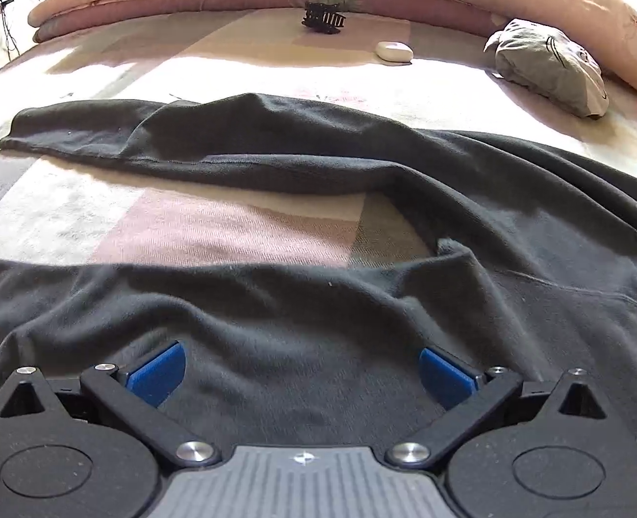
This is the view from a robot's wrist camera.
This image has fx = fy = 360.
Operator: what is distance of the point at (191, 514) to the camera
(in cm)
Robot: 4.0 cm.
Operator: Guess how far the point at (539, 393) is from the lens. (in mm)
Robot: 76 mm.
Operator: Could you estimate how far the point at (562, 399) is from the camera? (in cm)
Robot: 6.8 cm.
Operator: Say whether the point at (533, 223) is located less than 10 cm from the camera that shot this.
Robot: No.
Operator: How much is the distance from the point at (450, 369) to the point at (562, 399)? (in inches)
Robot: 1.7 in.
